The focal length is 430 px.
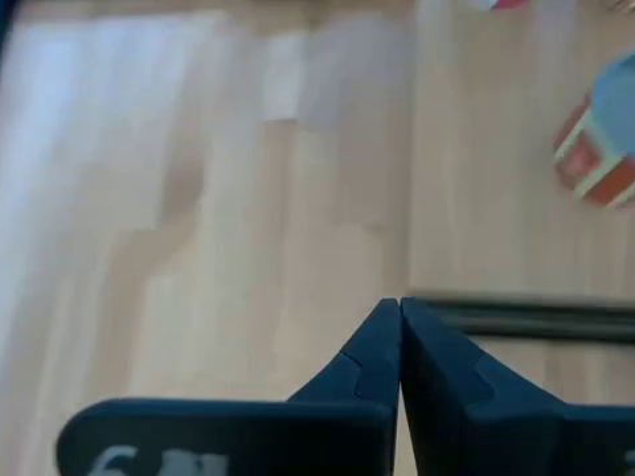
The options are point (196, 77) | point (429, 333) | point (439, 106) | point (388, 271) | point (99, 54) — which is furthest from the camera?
point (99, 54)

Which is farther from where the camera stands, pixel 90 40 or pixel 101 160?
pixel 90 40

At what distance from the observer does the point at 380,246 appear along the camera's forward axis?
1.327 ft

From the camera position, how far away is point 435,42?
28.4cm

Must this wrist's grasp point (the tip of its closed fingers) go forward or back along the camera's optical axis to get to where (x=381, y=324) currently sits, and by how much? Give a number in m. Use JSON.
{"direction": "back", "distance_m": 0.022}

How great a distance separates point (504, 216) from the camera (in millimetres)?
241

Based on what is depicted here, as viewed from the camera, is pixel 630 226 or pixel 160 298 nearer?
pixel 630 226

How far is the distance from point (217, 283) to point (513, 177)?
29.2 cm

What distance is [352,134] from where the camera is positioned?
17.46 inches

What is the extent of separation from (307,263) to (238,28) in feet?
0.98

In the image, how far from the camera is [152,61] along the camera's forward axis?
1.718 ft

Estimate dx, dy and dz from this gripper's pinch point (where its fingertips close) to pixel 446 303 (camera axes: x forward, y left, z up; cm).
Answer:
(9.7, -4.4, -1.2)

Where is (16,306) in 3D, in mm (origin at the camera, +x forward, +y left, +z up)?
(467, 309, -71)

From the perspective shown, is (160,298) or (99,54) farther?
(99,54)

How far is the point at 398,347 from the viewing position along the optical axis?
77 millimetres

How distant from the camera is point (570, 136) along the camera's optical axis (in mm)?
223

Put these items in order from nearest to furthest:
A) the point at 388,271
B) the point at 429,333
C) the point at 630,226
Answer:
the point at 429,333
the point at 630,226
the point at 388,271

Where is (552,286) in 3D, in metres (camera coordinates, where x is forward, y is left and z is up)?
(0.225, -0.130, -0.027)

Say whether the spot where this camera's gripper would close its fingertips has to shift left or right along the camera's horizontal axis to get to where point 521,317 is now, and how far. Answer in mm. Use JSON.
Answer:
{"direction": "right", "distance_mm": 78}

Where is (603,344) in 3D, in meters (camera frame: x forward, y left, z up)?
(0.341, -0.244, -0.091)

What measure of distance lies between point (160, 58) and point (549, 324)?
508mm

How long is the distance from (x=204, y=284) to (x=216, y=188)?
0.10 m

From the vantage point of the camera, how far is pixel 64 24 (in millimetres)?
569

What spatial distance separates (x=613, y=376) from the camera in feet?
1.09

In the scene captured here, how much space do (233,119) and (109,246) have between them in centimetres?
18.7

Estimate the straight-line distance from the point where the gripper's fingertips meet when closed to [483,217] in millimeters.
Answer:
160

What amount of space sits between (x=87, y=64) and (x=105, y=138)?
11.1 cm
